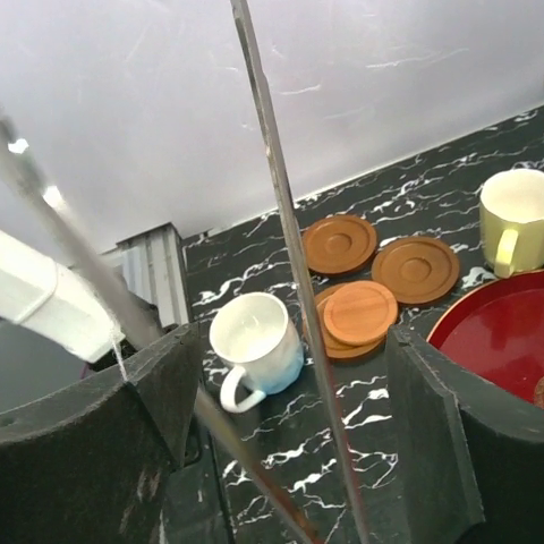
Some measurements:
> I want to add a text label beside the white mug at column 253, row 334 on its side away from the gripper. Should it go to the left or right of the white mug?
left
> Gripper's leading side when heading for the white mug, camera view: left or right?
left
